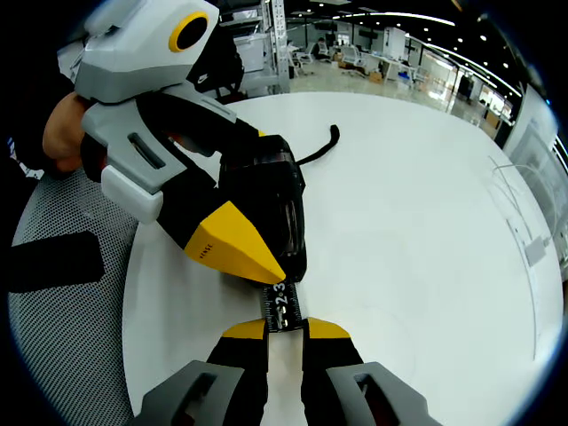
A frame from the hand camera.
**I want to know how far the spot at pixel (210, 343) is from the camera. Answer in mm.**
121mm

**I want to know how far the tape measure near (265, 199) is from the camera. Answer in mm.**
89mm

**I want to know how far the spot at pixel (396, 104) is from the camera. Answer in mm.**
345mm

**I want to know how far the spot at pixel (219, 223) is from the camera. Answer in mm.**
73mm

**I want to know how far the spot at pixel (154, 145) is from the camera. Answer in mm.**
66mm

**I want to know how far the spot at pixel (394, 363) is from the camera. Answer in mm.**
100mm

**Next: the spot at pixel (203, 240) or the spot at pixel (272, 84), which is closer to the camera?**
the spot at pixel (203, 240)

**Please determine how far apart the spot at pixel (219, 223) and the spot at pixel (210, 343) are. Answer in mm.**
112mm

